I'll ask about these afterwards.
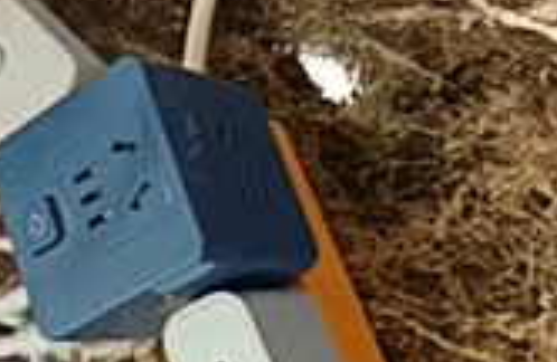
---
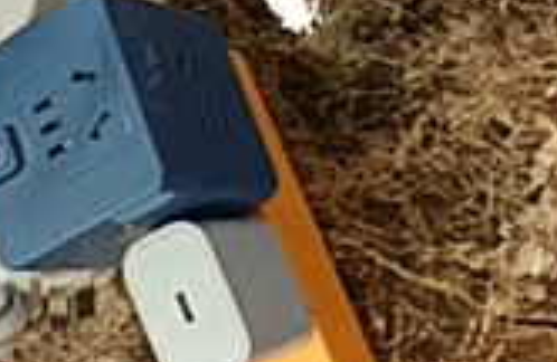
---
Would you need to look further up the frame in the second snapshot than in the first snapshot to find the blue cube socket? yes
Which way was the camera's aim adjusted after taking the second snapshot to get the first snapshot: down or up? up
